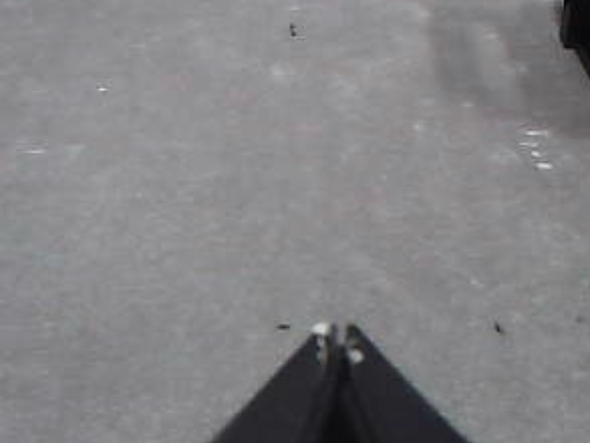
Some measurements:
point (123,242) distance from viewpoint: 351 mm
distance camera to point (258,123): 423 mm
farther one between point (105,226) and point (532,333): point (105,226)
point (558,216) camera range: 354 mm
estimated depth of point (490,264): 331 mm
